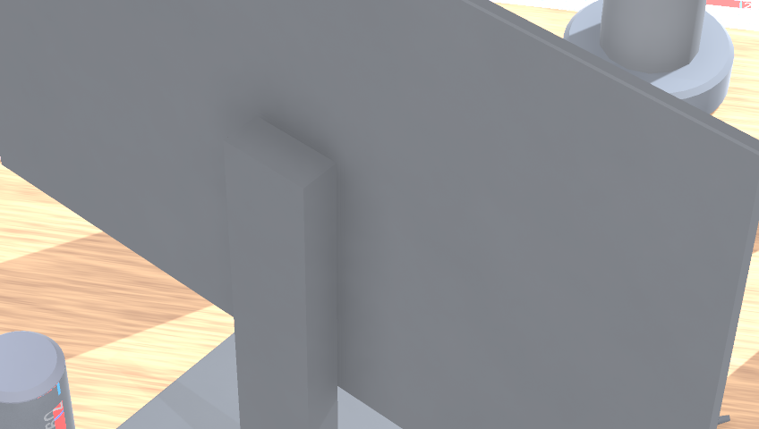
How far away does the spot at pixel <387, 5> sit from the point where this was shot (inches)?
35.9 inches
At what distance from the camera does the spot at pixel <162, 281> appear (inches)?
52.5 inches
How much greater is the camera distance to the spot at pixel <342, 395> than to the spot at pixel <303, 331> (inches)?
7.1 inches
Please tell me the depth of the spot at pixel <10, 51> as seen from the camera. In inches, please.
46.1 inches
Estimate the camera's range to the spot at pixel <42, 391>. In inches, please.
42.9 inches
